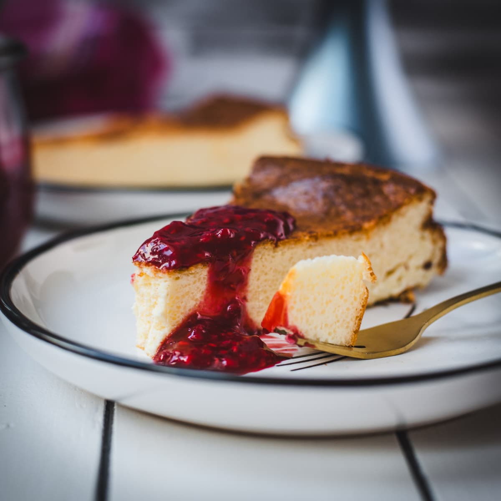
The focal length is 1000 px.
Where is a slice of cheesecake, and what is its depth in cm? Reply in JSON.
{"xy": [285, 242], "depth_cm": 30.4}
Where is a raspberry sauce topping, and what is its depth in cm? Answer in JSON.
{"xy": [223, 289], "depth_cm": 29.6}
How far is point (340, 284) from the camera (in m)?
0.278
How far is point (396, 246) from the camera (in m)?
0.331
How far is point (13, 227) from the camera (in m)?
0.354
